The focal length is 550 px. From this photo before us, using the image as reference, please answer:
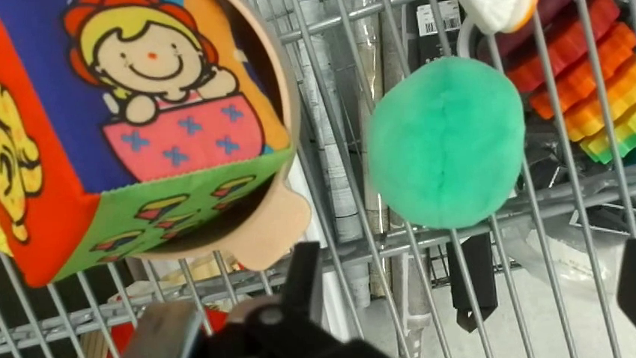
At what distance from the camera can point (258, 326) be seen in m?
0.109

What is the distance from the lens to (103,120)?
170 mm

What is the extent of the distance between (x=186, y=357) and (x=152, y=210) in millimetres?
90

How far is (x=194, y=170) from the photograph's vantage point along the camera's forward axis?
0.590ft

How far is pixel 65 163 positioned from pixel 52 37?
40 millimetres

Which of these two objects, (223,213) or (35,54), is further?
(223,213)

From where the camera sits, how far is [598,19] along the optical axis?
0.573 metres

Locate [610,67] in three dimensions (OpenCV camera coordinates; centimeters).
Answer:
(32.0, -12.3, 57.8)

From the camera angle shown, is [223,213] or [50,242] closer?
[50,242]

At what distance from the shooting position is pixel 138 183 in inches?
6.59

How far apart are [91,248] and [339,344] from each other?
11.9cm

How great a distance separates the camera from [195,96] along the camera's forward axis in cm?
19.2

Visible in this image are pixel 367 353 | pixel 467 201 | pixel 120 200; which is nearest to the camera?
pixel 367 353

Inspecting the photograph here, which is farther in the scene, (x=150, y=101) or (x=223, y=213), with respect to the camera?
(x=223, y=213)

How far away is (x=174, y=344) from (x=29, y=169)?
0.332 ft

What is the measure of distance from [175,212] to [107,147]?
0.120 feet

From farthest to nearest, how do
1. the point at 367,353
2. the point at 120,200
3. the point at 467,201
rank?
the point at 467,201, the point at 120,200, the point at 367,353

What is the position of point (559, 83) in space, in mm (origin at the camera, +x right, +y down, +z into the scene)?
(271, -108, 598)

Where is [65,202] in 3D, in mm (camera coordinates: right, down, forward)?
(-72, 7, 166)

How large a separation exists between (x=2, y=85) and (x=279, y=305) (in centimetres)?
11.5

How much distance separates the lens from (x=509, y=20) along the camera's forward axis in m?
0.224

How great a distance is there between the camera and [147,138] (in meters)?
0.175

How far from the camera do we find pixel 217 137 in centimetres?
19.0
